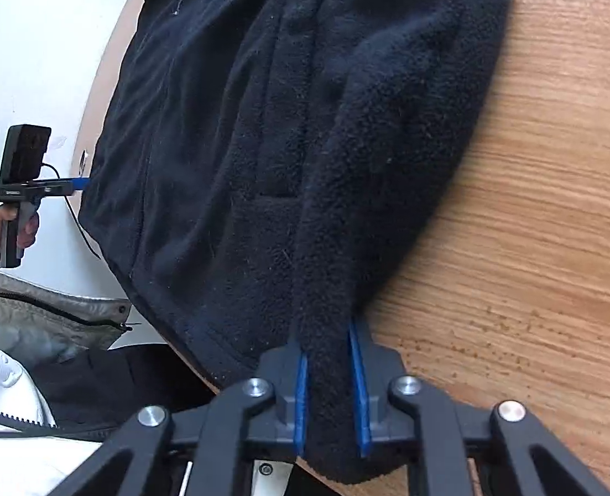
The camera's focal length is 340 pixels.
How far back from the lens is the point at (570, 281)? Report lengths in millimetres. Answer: 80 millimetres
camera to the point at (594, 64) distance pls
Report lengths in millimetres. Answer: 67 millimetres
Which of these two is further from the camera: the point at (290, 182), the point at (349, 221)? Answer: The point at (290, 182)
